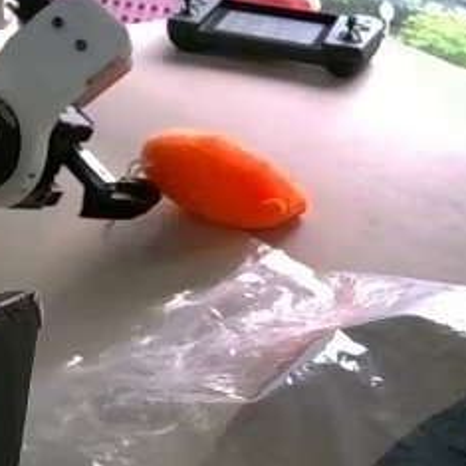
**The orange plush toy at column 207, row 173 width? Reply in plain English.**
The real width of the orange plush toy at column 207, row 173 is roughly 2.0 inches.

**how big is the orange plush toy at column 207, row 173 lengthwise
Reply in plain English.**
The object referred to as the orange plush toy at column 207, row 173 is roughly 3.7 inches long.

